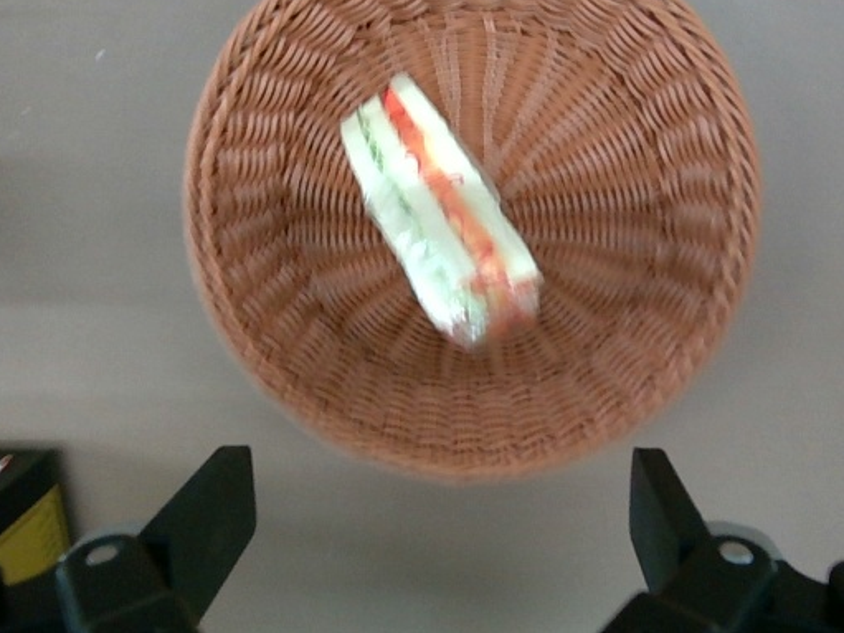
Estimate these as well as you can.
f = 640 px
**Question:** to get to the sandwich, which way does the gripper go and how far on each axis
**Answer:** 0.010 meters left, 0.049 meters up, 0.120 meters forward

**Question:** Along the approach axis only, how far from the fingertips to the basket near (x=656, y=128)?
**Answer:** 0.207 meters

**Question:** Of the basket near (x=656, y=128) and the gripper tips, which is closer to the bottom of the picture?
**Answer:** the gripper tips

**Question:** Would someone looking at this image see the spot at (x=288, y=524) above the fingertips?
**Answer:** nope

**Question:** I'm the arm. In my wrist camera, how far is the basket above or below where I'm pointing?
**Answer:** 0.087 meters up

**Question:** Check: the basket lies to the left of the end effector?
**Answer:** nope

